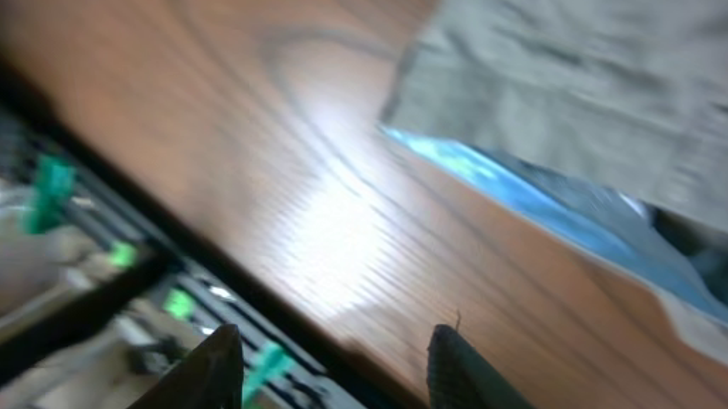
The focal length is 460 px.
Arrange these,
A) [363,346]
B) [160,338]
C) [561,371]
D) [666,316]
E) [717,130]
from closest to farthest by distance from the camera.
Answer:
[717,130] → [666,316] → [561,371] → [363,346] → [160,338]

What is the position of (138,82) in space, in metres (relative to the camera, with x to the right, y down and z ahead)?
(-0.171, -0.092, 0.333)

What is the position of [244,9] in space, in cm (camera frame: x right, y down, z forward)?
(-7.8, -12.7, 29.0)

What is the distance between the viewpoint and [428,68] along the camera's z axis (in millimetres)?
267

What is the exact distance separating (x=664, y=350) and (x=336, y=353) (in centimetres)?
21.0

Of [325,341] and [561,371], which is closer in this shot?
[561,371]

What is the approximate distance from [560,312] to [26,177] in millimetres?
420

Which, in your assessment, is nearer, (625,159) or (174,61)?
(625,159)

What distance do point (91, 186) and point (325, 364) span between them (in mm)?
232

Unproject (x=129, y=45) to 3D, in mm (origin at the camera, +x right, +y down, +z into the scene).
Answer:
(-174, -118, 326)

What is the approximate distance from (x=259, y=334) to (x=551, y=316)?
20.2 cm

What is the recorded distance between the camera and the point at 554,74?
249 mm

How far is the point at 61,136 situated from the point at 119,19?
0.115m

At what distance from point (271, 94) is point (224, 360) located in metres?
0.248

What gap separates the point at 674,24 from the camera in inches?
8.91

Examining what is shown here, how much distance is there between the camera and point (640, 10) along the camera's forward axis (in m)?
0.228

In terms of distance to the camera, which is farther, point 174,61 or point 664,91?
point 174,61

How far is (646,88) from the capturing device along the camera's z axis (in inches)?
9.37

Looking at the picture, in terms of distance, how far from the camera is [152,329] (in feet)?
1.234

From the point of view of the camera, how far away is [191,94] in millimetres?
322

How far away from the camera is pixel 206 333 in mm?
360

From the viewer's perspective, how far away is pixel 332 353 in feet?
1.140

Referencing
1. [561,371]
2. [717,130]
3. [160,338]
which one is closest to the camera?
[717,130]
